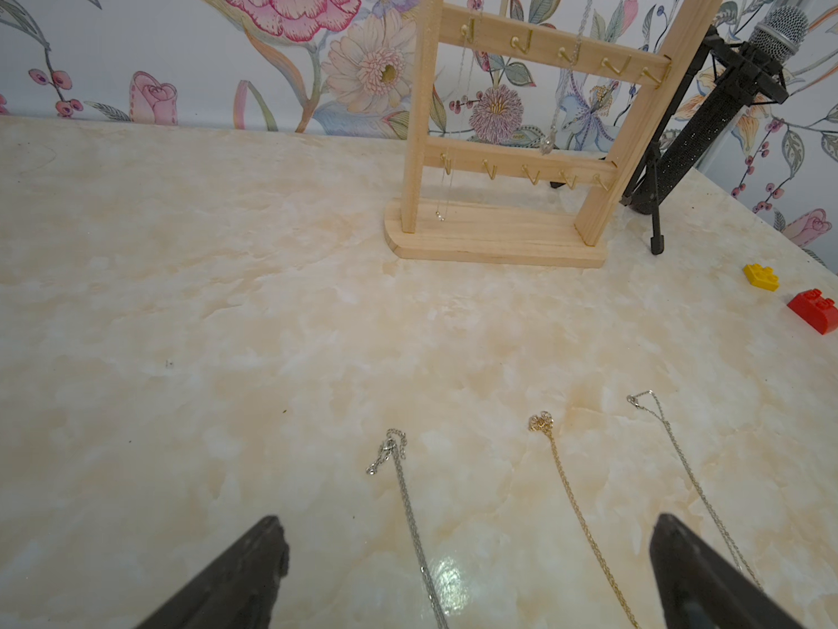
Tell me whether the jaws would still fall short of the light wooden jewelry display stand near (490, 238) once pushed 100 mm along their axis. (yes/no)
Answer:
Yes
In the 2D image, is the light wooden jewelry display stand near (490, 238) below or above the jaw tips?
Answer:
Above
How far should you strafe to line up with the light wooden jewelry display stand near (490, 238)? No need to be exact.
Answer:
Right: 0.02 m
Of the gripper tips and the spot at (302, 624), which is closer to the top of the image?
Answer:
The gripper tips
